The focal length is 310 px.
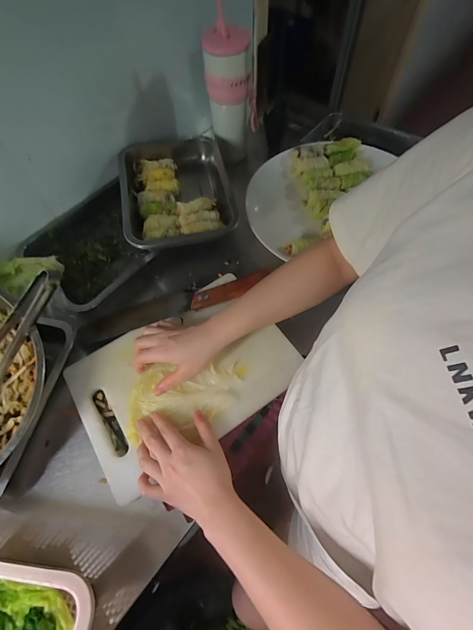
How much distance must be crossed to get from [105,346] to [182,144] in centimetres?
41.2

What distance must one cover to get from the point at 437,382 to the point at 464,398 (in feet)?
0.046

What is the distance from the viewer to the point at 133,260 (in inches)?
22.47

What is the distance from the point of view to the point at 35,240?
1.781ft

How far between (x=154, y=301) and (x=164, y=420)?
0.680 feet

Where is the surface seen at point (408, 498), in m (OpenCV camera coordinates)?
(0.096, 0.102, 0.171)

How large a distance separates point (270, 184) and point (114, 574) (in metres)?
0.642

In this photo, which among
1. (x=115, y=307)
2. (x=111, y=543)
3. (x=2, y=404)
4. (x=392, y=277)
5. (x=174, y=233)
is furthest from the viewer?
(x=115, y=307)

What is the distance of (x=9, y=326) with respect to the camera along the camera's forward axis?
0.435 metres

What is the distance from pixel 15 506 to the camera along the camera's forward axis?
0.400m

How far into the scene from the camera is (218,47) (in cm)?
49.5

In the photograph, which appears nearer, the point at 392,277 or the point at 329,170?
the point at 392,277

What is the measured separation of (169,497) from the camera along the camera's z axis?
0.362 m

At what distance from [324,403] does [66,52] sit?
0.971 meters

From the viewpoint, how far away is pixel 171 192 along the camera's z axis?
1.863 feet

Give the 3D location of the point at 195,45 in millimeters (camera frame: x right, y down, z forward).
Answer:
(-88, -584, 669)

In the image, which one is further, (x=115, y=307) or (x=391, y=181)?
(x=115, y=307)

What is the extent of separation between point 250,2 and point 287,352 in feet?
2.304

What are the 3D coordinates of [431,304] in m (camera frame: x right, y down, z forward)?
(0.112, -0.006, 0.177)

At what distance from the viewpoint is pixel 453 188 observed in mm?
183

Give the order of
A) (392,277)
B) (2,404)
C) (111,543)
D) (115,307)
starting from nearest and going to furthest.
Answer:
(392,277) → (111,543) → (2,404) → (115,307)

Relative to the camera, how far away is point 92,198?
593 millimetres
